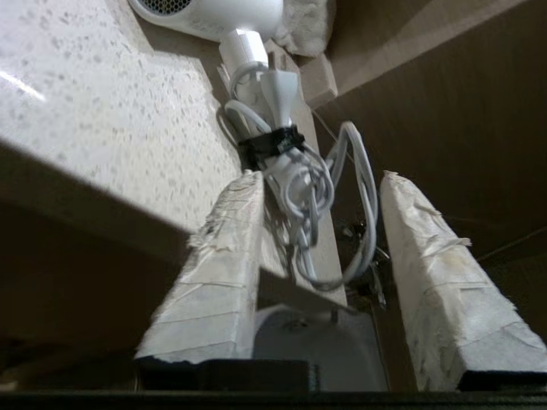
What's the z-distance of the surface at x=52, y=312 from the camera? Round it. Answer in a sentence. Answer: From the lens, the surface at x=52, y=312 is about 33 cm away.
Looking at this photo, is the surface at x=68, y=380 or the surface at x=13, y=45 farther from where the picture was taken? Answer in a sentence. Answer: Looking at the surface at x=68, y=380 and the surface at x=13, y=45, the one further back is the surface at x=68, y=380.
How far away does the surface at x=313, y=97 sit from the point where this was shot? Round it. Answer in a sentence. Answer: The surface at x=313, y=97 has a depth from the camera of 48 cm.
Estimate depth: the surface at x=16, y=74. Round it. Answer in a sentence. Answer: From where the picture was taken, the surface at x=16, y=74 is about 14 cm away.
